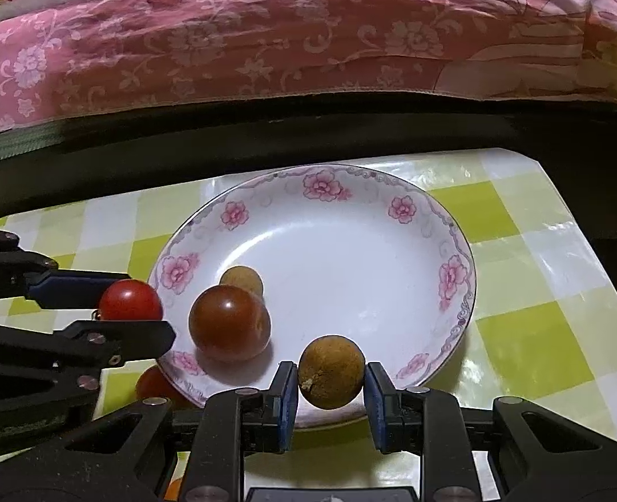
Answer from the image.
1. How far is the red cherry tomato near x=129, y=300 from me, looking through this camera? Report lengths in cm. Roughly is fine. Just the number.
18
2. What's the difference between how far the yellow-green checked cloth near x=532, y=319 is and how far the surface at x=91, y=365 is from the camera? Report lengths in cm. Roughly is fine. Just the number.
9
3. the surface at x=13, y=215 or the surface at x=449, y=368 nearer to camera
surface at x=449, y=368
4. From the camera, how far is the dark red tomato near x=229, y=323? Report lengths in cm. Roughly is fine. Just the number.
20
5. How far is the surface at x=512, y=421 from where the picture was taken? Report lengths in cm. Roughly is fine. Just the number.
8
